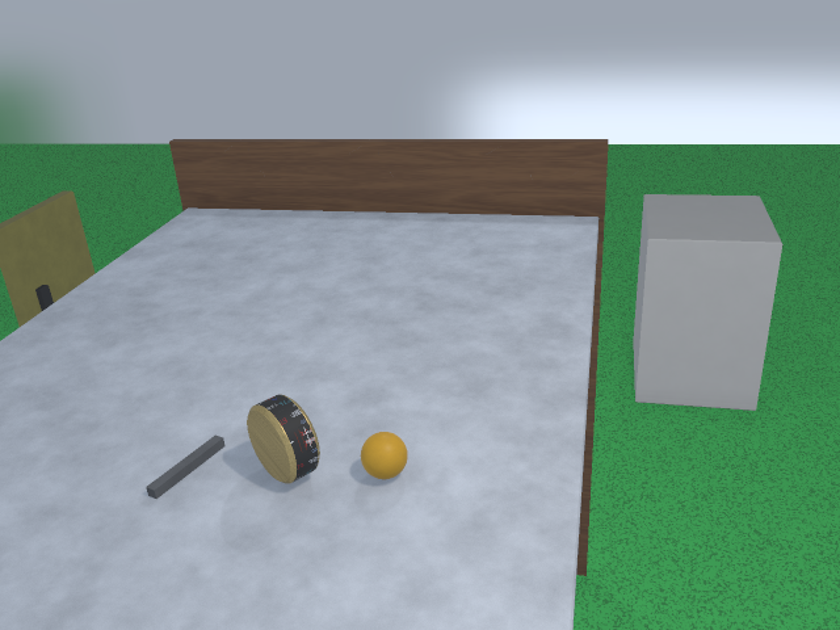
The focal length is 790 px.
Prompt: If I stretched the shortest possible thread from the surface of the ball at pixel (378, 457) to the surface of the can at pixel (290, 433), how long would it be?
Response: 4.0 centimeters

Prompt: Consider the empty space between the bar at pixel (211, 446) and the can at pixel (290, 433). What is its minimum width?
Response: 5.3 centimeters

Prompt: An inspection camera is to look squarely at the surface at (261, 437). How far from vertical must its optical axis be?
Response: 90°

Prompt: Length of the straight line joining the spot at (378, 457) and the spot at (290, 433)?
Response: 8.8 centimeters

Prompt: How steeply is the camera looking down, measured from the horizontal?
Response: 27°

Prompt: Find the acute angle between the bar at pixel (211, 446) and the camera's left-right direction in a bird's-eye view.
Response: 59°

